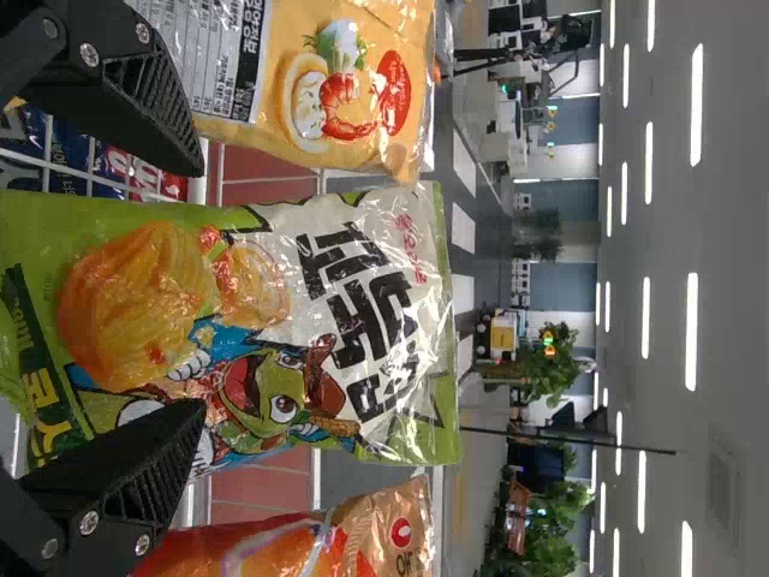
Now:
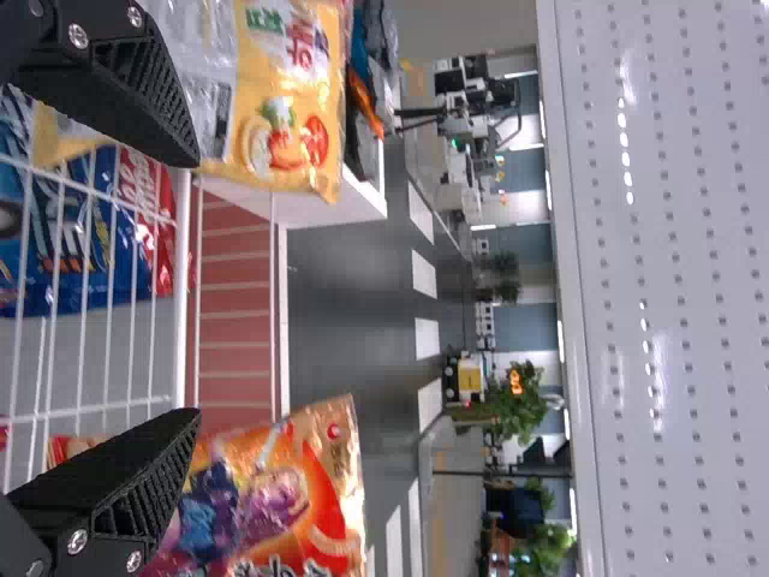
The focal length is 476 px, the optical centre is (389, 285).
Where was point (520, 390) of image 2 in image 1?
[553, 351]
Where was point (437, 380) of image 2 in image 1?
[469, 336]
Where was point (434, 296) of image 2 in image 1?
[472, 251]
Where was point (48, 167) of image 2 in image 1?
out of view
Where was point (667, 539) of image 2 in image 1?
out of view
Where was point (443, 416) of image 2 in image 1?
[473, 372]
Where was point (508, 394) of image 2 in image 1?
[540, 355]
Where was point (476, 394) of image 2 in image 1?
[507, 353]
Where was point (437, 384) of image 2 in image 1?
[469, 340]
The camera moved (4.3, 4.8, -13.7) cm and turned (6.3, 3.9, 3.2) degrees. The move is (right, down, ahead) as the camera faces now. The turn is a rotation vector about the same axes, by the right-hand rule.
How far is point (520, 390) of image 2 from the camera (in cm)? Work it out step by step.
In image 1: (553, 351)
Lens distortion: small
With the camera's turn undone = (553, 351) rotated by (-6.3, -3.9, -3.2) degrees = (525, 395)
Shift in x = 525 - 520 = 5 px, too small to triangulate
Depth by eye ≈ 725.4 cm
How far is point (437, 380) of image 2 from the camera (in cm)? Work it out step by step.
In image 1: (469, 336)
Lens distortion: small
With the camera's turn undone = (469, 336) rotated by (-6.3, -3.9, -3.2) degrees = (441, 385)
Shift in y = 385 - 380 = 5 px, too small to triangulate
Depth by eye ≈ 665.6 cm
